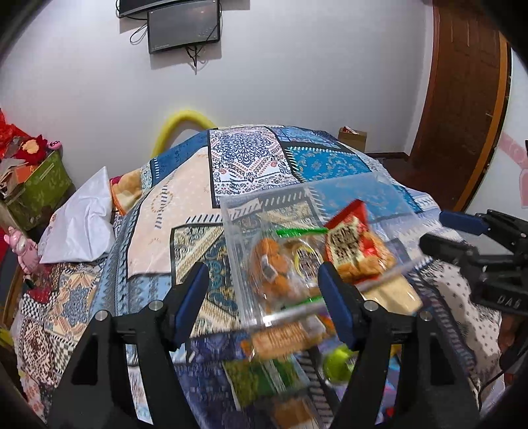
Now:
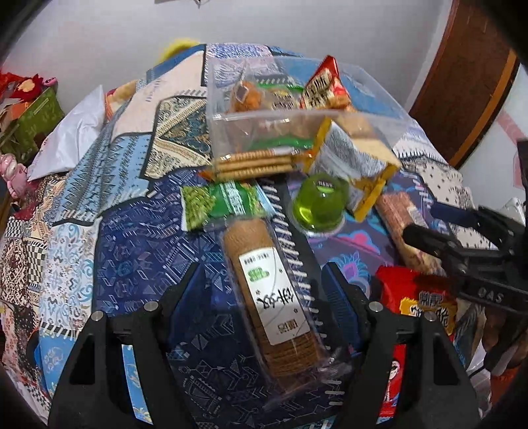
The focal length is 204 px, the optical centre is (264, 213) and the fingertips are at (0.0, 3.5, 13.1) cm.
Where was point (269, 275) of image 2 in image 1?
out of view
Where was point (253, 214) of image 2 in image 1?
[293, 389]
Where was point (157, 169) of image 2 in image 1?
[191, 331]
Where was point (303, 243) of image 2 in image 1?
[334, 399]
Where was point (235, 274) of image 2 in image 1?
out of view
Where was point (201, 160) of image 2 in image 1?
[233, 324]
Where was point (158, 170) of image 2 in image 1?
[192, 331]
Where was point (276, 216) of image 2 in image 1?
[312, 386]
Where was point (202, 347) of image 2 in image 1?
out of view
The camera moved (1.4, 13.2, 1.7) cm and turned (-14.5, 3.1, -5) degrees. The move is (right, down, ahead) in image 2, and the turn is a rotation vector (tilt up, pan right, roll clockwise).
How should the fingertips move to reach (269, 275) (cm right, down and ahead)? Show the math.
In image 1: out of view, so can't triangulate
Estimated depth ≈ 11.5 cm
Right of the camera ≈ 0.3 cm
Down from the camera ≈ 3.7 cm
From the fingertips = (right, down, depth) - fingertips = (0.3, 3.7, 11.5) - (0.0, 3.5, 13.1) = (0.3, 0.2, -1.6) cm
Would closing now pinch that exact spot? yes
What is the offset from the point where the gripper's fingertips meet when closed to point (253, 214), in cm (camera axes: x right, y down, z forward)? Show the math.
In image 1: (293, 389)
Lens distortion: too large to triangulate
Estimated depth ≈ 16.7 cm
Right of the camera = (x - centre x) * depth / focal length = (253 - 264) * 16.7 / 204 = -0.9 cm
Down from the camera = (y - centre y) * depth / focal length = (214 - 213) * 16.7 / 204 = 0.1 cm
From the fingertips = (right, down, depth) - fingertips = (-0.9, 0.1, 16.7) - (0.0, 3.5, 13.1) = (-0.9, -3.4, 3.6) cm
Would closing now pinch that exact spot? no
